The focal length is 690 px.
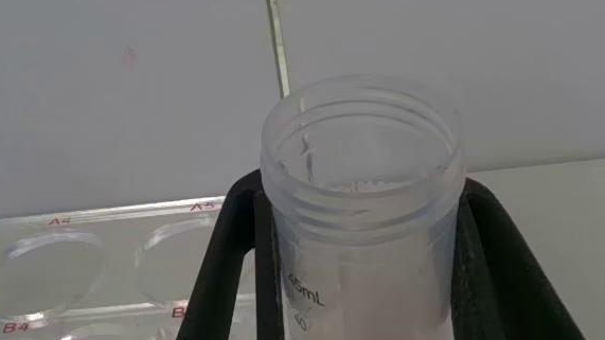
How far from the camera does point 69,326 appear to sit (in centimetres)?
24.8

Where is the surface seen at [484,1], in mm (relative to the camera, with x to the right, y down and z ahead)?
(69, -63, 263)

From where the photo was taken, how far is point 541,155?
0.310m

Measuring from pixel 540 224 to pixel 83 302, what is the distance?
7.53 inches

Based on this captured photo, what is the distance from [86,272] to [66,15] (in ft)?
0.325

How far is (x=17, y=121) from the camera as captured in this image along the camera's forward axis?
0.928 ft

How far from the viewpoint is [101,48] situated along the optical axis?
266 mm

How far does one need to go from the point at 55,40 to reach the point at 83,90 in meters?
0.023

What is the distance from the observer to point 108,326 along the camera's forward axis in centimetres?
24.8

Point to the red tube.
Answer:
(362,300)

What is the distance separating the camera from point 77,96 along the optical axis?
0.278 metres

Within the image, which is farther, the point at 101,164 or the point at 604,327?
the point at 101,164

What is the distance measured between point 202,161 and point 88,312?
80 millimetres

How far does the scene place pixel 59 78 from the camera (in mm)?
273

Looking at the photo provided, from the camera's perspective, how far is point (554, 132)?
0.302 metres

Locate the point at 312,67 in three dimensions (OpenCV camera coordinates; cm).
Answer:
(0.4, -4.1, 27.6)

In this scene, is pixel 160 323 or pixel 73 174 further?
pixel 73 174
